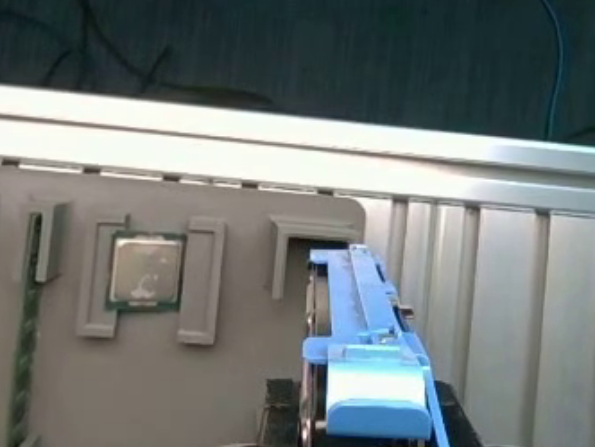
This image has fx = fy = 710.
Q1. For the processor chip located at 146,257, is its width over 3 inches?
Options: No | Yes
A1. No

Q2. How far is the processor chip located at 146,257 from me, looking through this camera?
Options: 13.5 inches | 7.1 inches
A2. 13.5 inches

